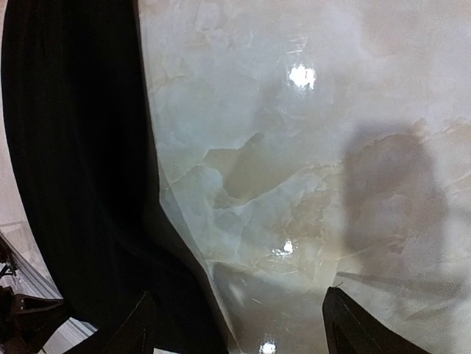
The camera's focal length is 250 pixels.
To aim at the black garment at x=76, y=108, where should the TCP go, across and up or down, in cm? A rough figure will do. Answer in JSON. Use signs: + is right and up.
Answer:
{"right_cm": -10, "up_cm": 7}
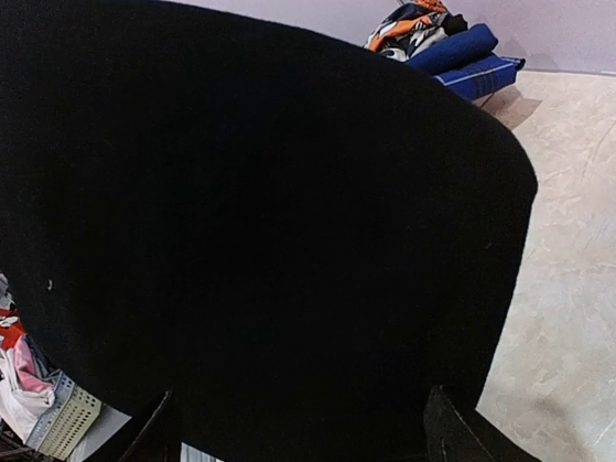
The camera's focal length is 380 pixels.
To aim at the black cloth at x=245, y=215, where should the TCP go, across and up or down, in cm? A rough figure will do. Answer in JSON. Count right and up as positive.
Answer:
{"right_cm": -2, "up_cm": 5}
